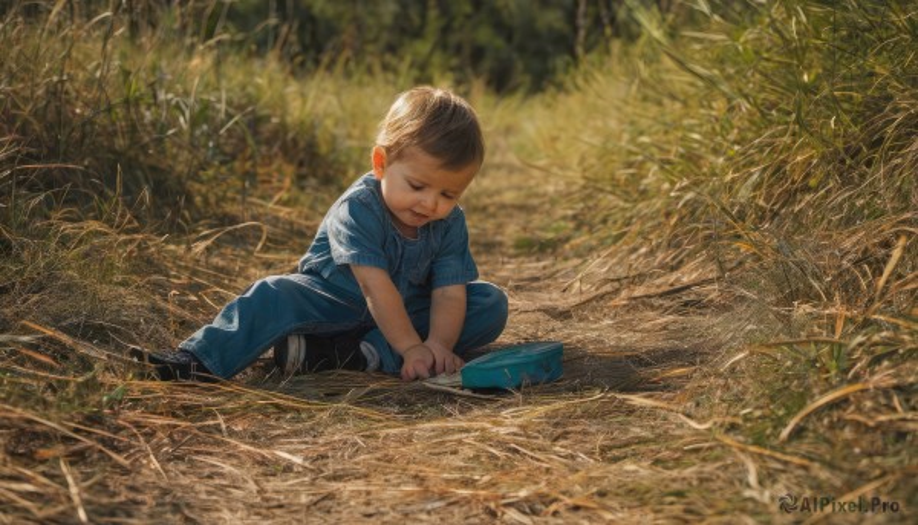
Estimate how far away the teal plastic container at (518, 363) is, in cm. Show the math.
Endpoints: (460, 378), (563, 357)
Actual size ≈ 23.4 cm
Apparent size = √((563 - 460)² + (378 - 357)²) = 105 px
Focal length ≈ 1120 px
Distance = focal length · actual size / apparent size = 1120 · 23.4 / 105 = 249.6 cm
